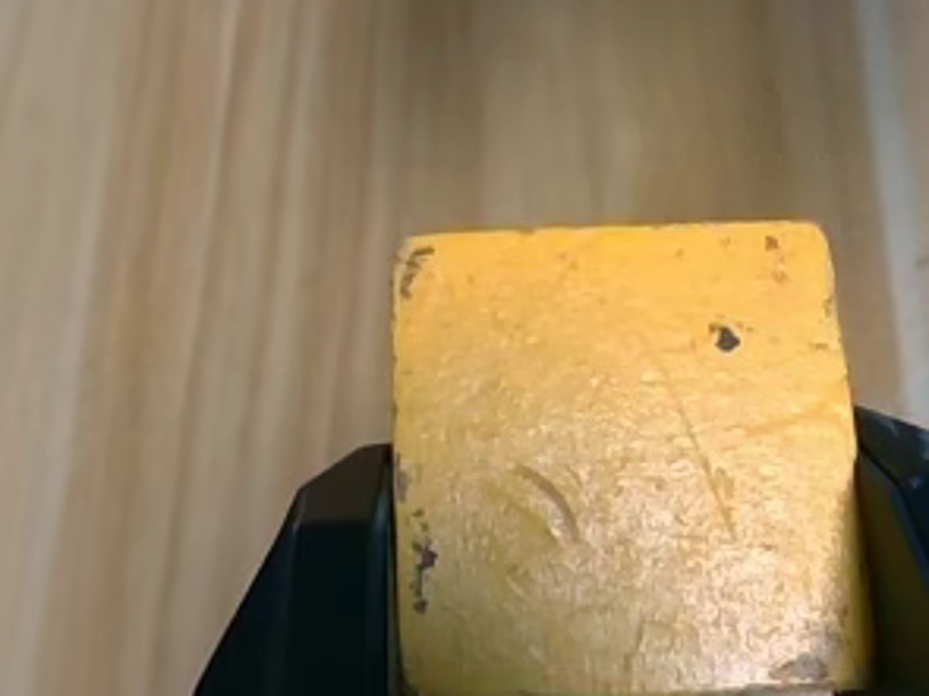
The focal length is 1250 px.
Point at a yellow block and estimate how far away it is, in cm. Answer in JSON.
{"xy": [621, 398], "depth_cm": 10.2}
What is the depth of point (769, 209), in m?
0.25
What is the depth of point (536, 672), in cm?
9.6
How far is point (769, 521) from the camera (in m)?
0.10
